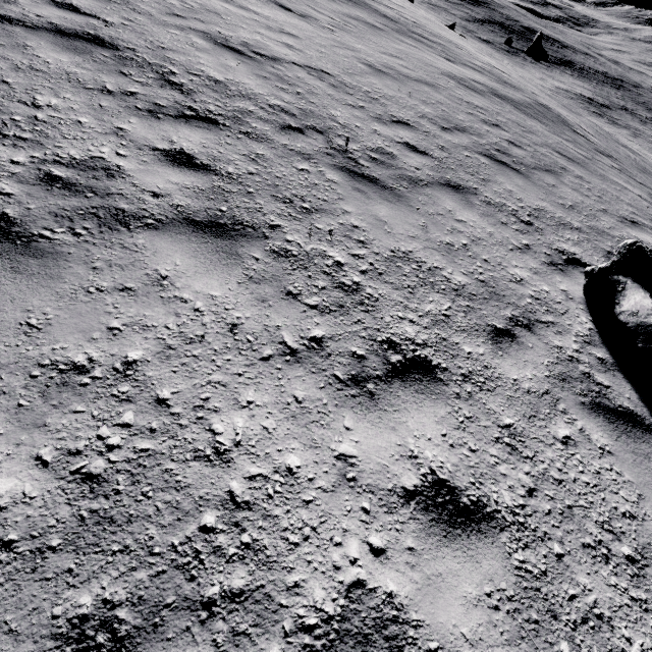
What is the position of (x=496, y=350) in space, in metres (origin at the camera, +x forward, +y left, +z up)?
(3.28, -1.72, -0.25)

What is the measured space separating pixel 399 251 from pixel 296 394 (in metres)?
2.33

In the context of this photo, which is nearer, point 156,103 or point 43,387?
point 43,387

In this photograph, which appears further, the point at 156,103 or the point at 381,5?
the point at 381,5

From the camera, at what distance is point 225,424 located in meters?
2.04

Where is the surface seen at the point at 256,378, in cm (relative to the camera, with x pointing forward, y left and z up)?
(230, 49, -37)

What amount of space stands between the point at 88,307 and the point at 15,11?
17.5ft

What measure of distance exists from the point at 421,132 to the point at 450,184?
1854 millimetres

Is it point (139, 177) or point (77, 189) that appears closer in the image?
point (77, 189)

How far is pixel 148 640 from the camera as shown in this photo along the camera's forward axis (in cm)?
140

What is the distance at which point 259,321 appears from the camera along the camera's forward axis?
8.56 ft

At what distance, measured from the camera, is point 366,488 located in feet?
6.75

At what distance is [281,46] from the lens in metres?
7.12

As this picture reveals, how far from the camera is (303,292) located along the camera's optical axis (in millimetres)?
2953

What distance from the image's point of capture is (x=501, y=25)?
249 ft

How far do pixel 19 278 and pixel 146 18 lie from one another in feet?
20.5

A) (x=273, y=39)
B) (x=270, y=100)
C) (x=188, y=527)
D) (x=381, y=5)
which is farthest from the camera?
(x=381, y=5)

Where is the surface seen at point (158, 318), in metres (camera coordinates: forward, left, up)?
(2.35, 1.21, 0.05)

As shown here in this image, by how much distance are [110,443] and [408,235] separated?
12.0ft

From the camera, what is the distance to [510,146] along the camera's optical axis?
795 centimetres

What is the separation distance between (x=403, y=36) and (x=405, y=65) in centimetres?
580

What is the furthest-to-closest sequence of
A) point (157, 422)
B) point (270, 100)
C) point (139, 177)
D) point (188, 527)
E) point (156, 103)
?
point (270, 100) → point (156, 103) → point (139, 177) → point (157, 422) → point (188, 527)

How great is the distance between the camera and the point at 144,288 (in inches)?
96.7
